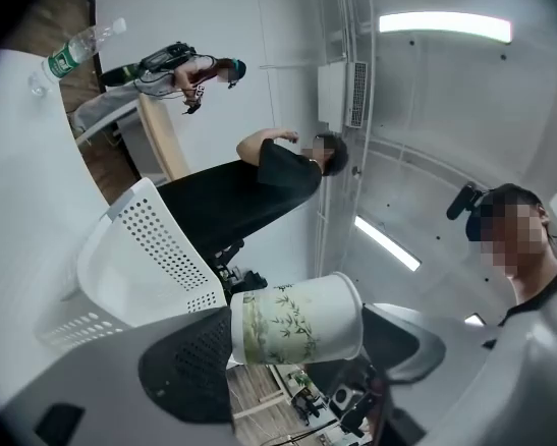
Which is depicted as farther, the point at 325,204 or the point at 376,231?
the point at 325,204

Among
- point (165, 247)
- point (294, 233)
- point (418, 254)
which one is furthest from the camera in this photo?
point (294, 233)

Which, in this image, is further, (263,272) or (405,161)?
(263,272)

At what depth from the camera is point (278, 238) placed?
3.60 metres

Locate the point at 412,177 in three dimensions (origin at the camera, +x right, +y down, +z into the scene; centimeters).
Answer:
(205.3, -74.9, 184.1)

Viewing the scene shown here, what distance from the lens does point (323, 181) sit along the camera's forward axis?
8.976ft

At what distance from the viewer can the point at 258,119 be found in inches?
81.74

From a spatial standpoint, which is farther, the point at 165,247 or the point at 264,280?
the point at 264,280

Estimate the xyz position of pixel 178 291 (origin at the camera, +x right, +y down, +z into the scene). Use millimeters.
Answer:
(-294, 194, 388)

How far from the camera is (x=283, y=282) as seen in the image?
187.69 inches

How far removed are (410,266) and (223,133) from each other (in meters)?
3.15

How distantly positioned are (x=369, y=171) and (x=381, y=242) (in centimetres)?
146.5

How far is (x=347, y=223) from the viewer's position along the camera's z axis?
3713 mm

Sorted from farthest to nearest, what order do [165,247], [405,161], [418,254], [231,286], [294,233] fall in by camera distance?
[294,233]
[231,286]
[418,254]
[405,161]
[165,247]

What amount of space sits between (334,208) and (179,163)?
10.363 feet

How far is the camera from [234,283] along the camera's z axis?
10.467ft

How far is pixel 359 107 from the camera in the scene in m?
1.60

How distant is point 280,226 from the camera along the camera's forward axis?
3432 millimetres

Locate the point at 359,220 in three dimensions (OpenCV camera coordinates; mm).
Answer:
(1302, -54, 2267)

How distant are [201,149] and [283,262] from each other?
3308 millimetres

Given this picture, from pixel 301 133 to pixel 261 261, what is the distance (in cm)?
291.8

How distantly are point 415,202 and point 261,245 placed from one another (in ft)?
10.36

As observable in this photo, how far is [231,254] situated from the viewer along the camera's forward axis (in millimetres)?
2965
